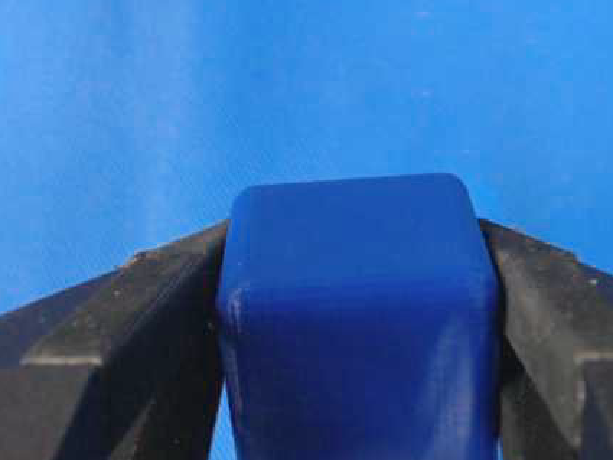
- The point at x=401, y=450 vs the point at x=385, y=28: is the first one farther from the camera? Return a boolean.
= False
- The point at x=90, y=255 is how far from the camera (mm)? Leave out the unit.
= 247
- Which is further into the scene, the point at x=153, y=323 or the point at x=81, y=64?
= point at x=81, y=64
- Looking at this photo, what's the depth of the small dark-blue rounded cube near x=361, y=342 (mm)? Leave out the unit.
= 117
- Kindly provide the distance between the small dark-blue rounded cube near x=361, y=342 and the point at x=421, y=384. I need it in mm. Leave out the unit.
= 10
